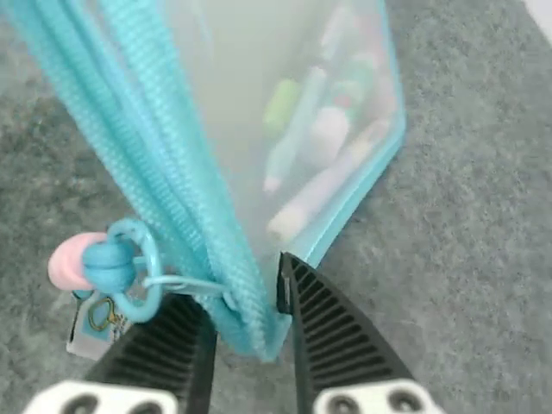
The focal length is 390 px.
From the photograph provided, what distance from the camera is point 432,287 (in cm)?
24.8

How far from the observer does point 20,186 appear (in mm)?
179

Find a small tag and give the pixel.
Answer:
(95, 326)

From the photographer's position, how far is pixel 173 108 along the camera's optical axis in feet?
0.25

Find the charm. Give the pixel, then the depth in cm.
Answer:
(85, 262), 8.4 cm

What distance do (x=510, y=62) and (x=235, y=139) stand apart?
26.7 cm

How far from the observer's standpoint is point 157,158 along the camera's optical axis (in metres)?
0.08

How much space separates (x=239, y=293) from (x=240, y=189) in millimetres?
73

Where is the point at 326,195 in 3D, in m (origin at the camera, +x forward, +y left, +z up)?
(0.195, -0.021, 0.006)

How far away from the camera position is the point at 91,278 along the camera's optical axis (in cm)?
8.4

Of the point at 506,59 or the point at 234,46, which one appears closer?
the point at 234,46

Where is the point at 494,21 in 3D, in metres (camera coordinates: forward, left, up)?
(0.315, -0.170, 0.151)

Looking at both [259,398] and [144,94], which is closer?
[144,94]

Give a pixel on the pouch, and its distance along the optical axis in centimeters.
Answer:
(260,103), 16.9 centimeters

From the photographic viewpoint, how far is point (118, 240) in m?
0.08

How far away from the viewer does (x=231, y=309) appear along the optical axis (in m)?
0.10

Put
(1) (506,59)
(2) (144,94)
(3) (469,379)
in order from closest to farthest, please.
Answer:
1. (2) (144,94)
2. (3) (469,379)
3. (1) (506,59)

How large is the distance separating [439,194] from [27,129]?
0.24 meters

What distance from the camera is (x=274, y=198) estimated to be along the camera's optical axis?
172 millimetres
